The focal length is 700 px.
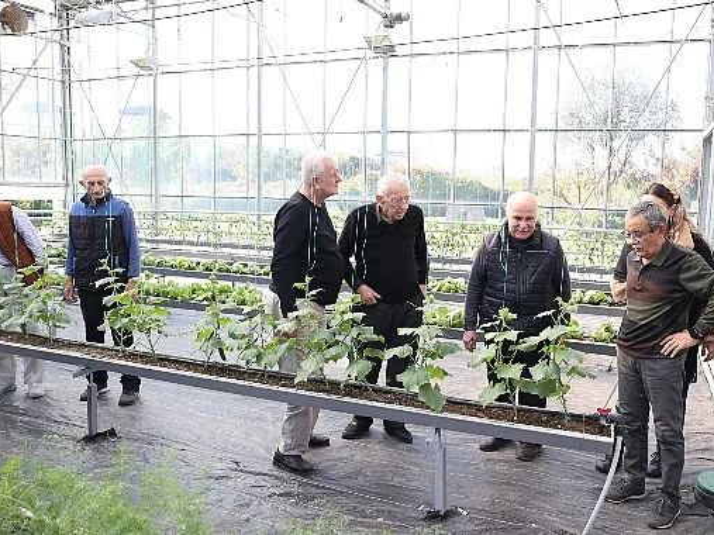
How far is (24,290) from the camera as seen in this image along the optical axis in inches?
165

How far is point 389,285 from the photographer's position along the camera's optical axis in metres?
3.57

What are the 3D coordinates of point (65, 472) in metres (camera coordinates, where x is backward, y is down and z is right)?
(-2.10, 0.61, -0.86)

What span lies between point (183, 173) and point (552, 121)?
7401 millimetres

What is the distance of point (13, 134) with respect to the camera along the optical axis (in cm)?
1436

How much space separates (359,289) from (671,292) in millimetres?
1492

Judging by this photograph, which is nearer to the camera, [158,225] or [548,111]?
[548,111]

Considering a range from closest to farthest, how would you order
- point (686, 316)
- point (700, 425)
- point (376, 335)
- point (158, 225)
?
point (686, 316) < point (376, 335) < point (700, 425) < point (158, 225)

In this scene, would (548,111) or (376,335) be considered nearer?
(376,335)

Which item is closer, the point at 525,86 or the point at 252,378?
the point at 252,378

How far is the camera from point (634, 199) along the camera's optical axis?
1007 centimetres

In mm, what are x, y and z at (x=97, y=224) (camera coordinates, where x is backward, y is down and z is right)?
(-4192, -255, -1537)

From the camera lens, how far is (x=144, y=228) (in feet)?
43.4

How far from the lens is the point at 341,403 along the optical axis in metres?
2.98

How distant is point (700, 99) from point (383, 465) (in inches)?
334

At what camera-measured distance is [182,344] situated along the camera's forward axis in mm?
5882

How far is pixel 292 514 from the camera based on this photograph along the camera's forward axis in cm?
279

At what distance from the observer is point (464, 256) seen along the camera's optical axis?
9.46m

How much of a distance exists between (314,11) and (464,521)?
1132 cm

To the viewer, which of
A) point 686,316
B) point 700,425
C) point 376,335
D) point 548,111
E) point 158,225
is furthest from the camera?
point 158,225

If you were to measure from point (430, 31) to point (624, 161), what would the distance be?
12.8 feet

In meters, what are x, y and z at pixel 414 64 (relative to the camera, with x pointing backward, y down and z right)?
(-11.72, -3.43, 0.98)

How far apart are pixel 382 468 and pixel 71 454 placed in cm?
149
